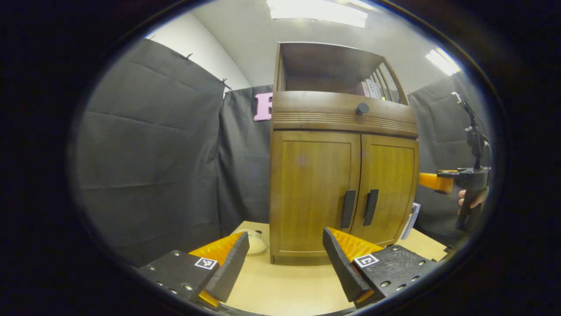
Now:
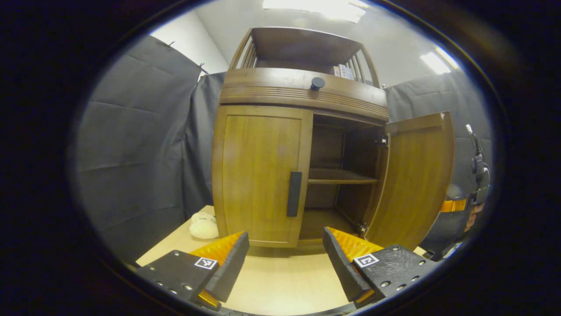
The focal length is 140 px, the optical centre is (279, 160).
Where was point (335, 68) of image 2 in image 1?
[362, 84]
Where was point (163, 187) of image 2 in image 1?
[198, 201]
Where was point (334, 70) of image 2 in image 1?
[362, 86]
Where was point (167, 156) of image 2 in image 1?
[201, 170]
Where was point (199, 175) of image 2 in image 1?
[235, 188]
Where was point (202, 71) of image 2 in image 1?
[226, 87]
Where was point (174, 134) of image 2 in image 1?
[207, 153]
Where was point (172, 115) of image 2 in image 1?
[204, 130]
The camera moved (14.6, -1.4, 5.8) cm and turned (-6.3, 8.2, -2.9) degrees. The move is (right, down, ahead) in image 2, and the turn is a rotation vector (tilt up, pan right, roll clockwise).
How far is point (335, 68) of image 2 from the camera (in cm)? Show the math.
Same point in image 1: (362, 84)
Lens distortion: too large to triangulate
Estimated depth ≈ 58.1 cm
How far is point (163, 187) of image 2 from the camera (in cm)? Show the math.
Same point in image 1: (198, 201)
Lens distortion: too large to triangulate
Estimated depth ≈ 88.7 cm
